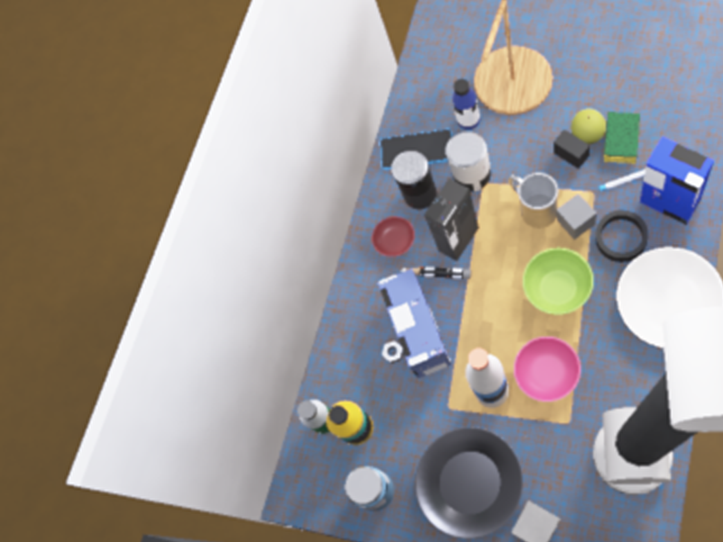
Input: Say the depth of the plate at (469,483). I need it in feet.
Output: 4.6 feet
Input: Say the depth of the bottle at (466,105). I need it in feet.
Output: 5.1 feet
Input: Say the depth of the spot at pixel (673,532). I need it in feet.
Output: 4.3 feet
Input: Say the depth of the spot at pixel (608,132). I need it in feet.
Output: 5.1 feet
Input: Say the depth of the bowl at (558,281). I need it in feet.
Output: 4.9 feet
